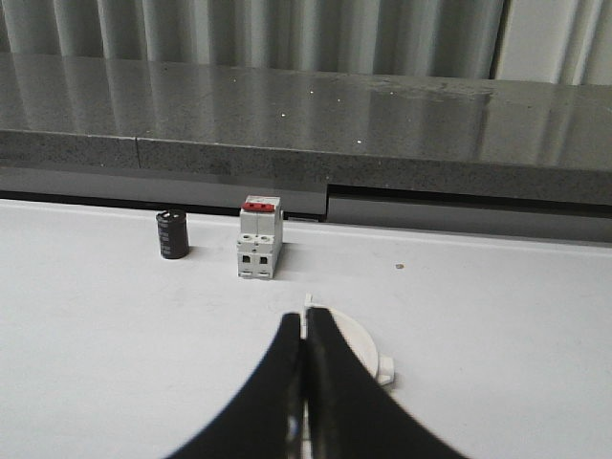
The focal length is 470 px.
Find: distance between gripper tips and the cylinder at <170, 220>.
1: 70.5 in
2: 33.4 in
3: 15.8 in
3
